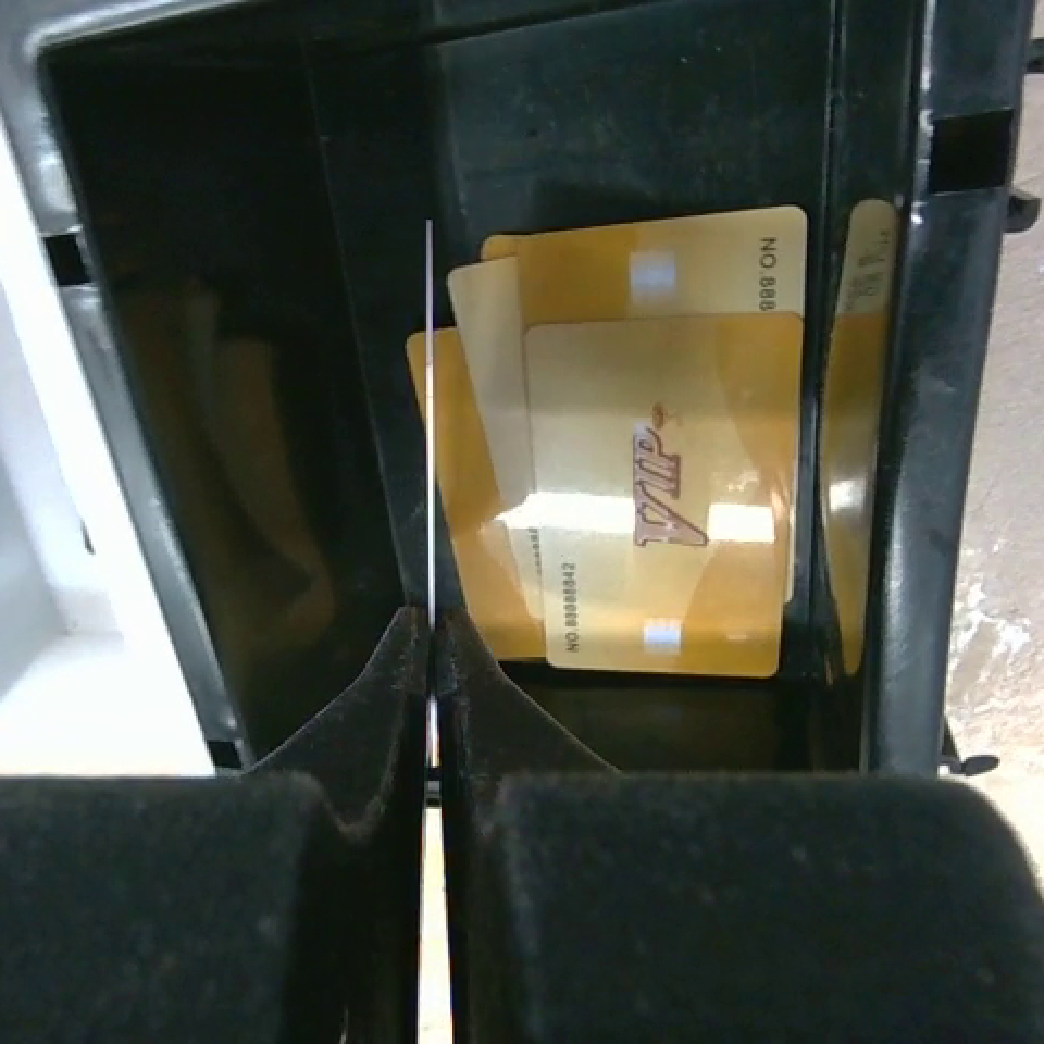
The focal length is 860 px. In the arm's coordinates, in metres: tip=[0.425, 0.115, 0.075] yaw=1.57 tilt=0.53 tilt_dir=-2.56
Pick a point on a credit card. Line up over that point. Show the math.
Credit card: pixel (429, 436)
Spot straight below the gripper: (506, 503)
Gap right in the image ≈ -0.019 m
Gap up in the image ≈ 0.014 m
Image right, in the arm's axes = (cos(yaw), sin(yaw)) = (cos(1.57), sin(1.57)) = (0.001, 1.000)
Image up, in the arm's axes = (-sin(yaw), cos(yaw)) = (-1.000, 0.001)
Move = gap right * image right + gap up * image up = -0.019 * (0.001, 1.000) + 0.014 * (-1.000, 0.001) = (-0.014, -0.019) m
Target = tip + move = (0.425, 0.115) + (-0.014, -0.019) = (0.411, 0.096) m
Distance to move = sqrt((-0.014)^2 + (-0.019)^2) = 0.024 m
Lined up already (within 0.02 m)? 0.024 >= 0.02, so no
